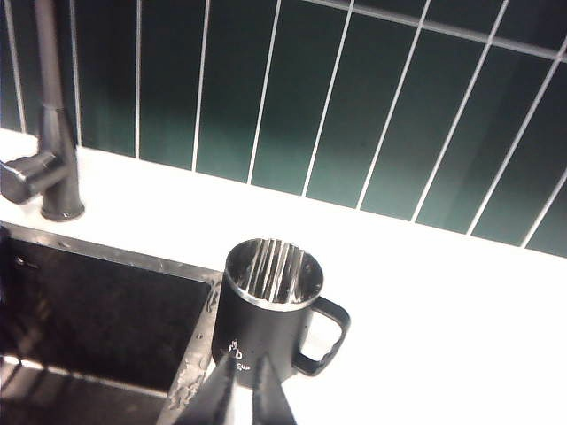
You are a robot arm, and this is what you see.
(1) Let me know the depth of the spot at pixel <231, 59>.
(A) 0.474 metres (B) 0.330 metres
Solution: A
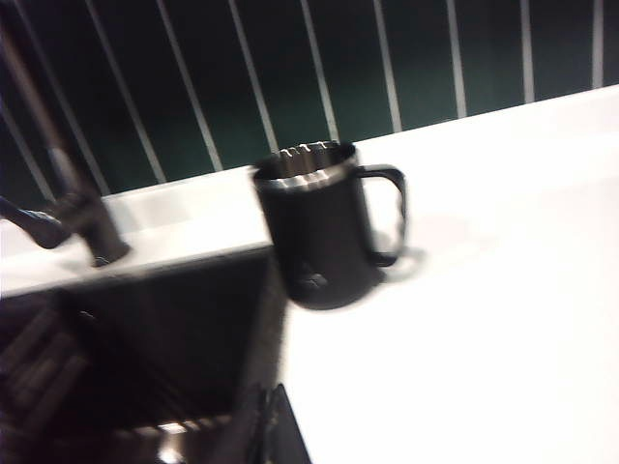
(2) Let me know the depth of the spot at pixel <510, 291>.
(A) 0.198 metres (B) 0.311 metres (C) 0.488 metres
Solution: B
